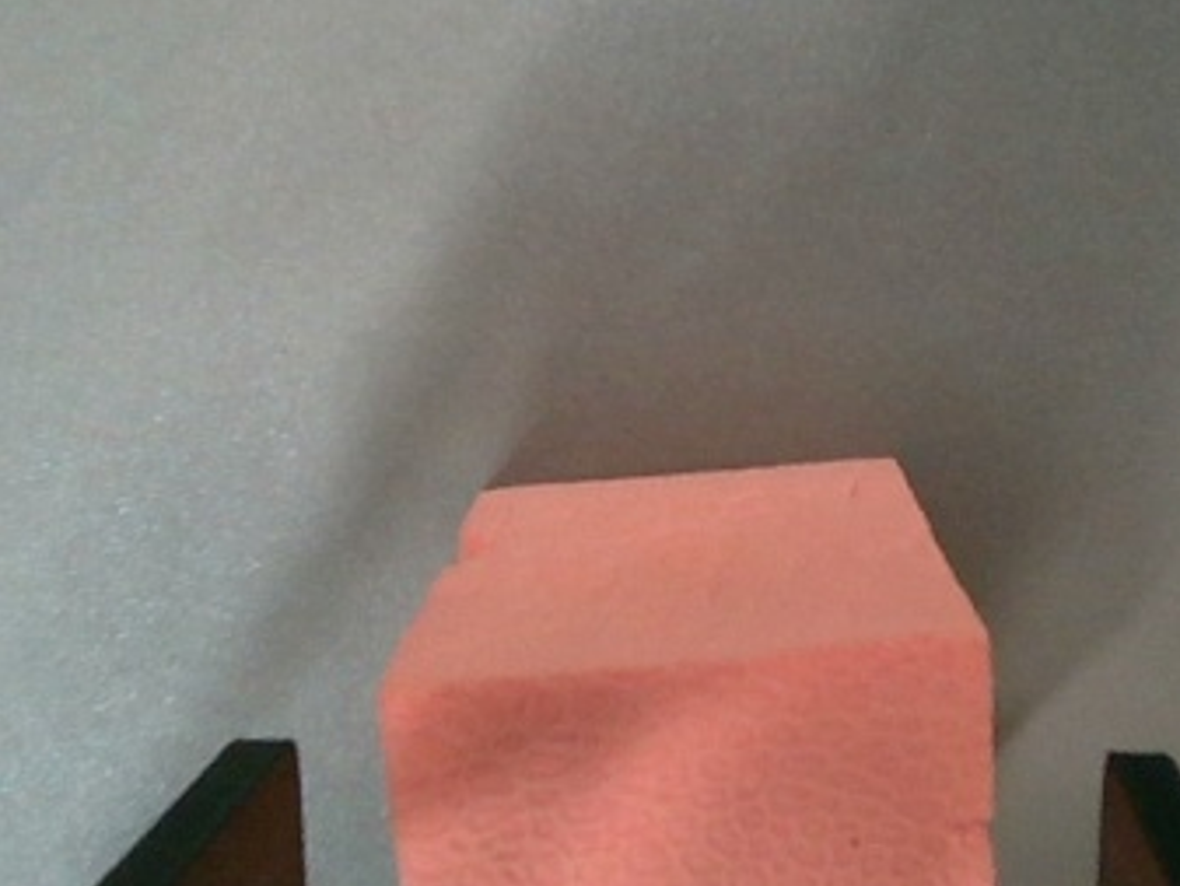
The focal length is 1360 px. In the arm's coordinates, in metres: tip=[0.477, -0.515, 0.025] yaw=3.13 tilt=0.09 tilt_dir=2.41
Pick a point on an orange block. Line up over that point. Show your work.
Orange block: pixel (698, 824)
Going straight down, the gripper lands at: (703, 829)
Error right in the picture: about 0.000 m
Error up in the picture: about 0.019 m
Picture right, in the arm's axes = (cos(yaw), sin(yaw)) = (cos(3.13), sin(3.13)) = (-1.000, 0.012)
Picture up, in the arm's axes = (-sin(yaw), cos(yaw)) = (-0.012, -1.000)
Move = error right * picture right + error up * picture up = 0.000 * (-1.000, 0.012) + 0.019 * (-0.012, -1.000) = (0.000, -0.019) m
Target = tip + move = (0.477, -0.515) + (0.000, -0.019) = (0.477, -0.534) m
Distance to move = sqrt(0.000^2 + (-0.019)^2) = 0.019 m
Already lined up (within 0.02 m)? 0.019 < 0.02, so yes
